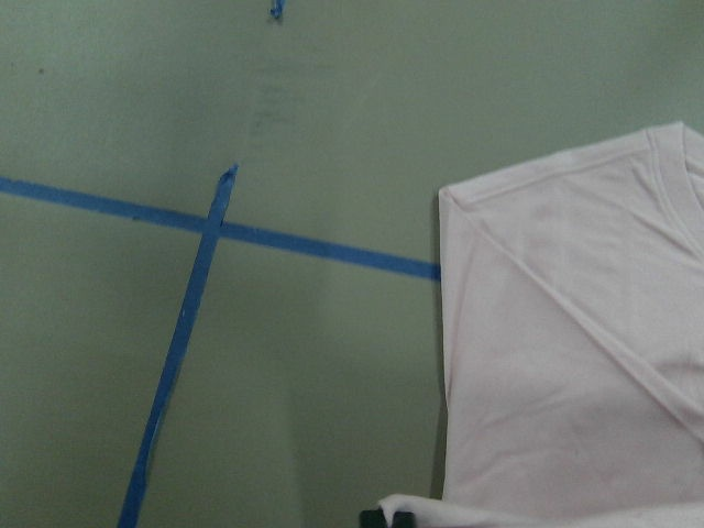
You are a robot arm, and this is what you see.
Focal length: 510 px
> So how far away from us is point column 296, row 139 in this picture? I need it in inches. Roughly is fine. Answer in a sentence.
The camera sees point column 296, row 139 at a depth of 13 inches.
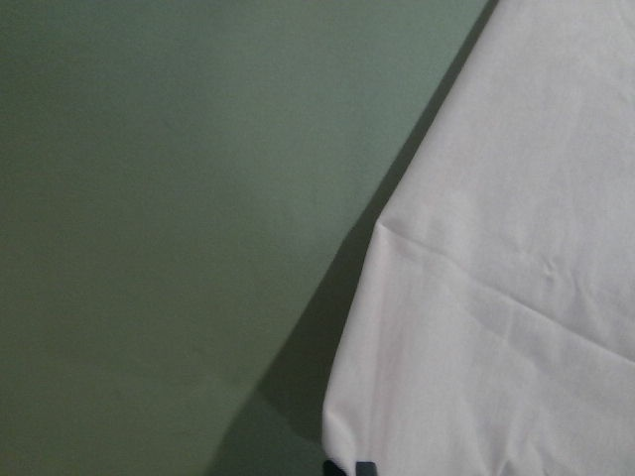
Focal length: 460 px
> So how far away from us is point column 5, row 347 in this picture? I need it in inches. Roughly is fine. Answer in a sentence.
The camera sees point column 5, row 347 at a depth of 7 inches.
